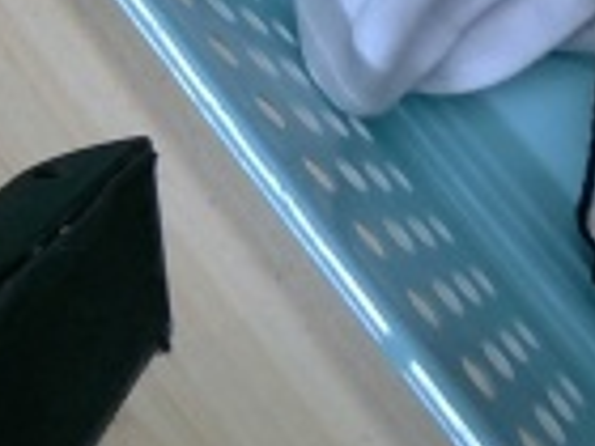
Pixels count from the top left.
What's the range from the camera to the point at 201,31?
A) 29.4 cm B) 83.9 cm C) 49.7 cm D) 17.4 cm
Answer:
D) 17.4 cm
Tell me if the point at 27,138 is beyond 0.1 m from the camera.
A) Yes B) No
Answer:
A) Yes
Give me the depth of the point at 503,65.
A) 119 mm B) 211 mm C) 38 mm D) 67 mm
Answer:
B) 211 mm
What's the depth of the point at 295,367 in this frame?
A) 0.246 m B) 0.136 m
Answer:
A) 0.246 m
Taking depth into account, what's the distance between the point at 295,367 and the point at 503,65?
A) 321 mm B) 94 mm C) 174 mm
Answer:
B) 94 mm
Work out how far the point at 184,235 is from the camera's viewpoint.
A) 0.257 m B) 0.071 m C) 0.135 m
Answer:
A) 0.257 m
